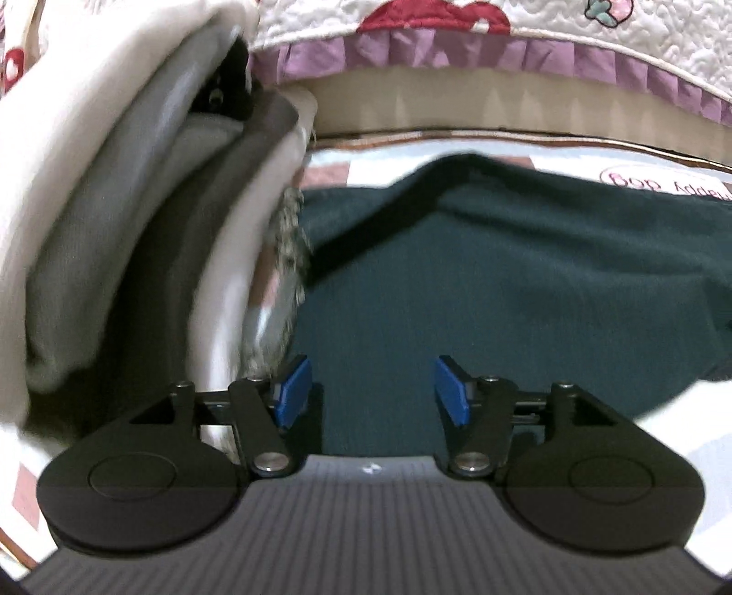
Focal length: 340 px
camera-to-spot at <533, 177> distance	24.4cm
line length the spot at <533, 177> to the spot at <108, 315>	29.5cm
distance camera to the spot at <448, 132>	38.2cm
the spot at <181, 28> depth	12.7cm
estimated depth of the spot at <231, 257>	18.8cm
